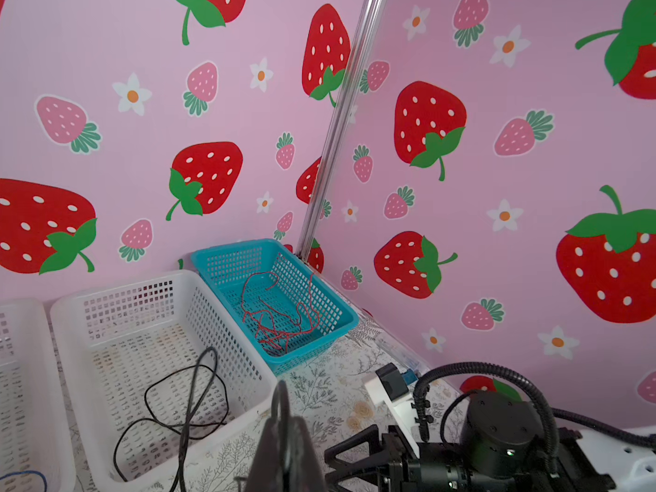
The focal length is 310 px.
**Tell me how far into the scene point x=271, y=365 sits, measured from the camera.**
About 544 millimetres.

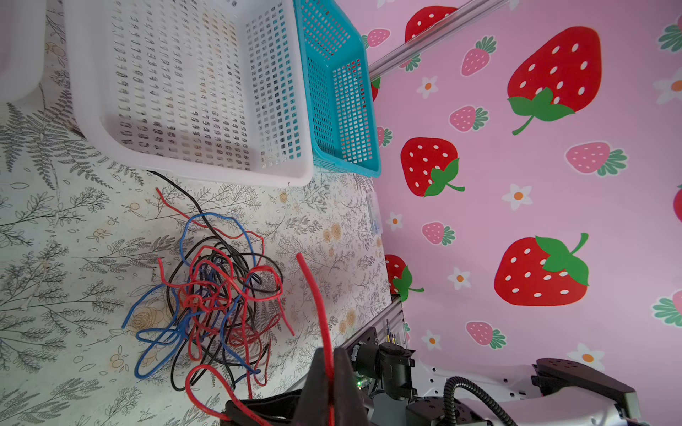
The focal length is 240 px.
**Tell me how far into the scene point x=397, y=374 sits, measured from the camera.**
About 460 millimetres.

